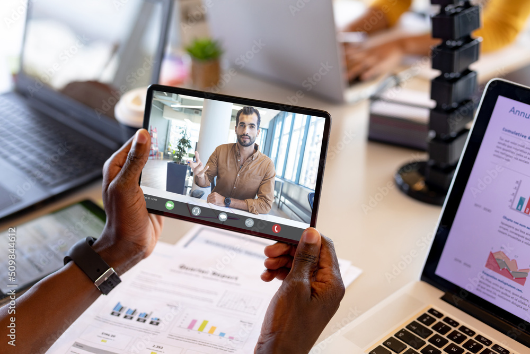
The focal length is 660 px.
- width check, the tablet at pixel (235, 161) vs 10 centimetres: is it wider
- Yes.
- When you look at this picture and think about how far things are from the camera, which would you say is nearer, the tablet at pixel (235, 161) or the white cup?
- Looks like the tablet.
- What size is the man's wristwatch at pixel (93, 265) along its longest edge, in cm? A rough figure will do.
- Estimated 7 centimetres.
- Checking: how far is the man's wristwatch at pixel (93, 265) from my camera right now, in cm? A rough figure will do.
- The depth is 75 centimetres.
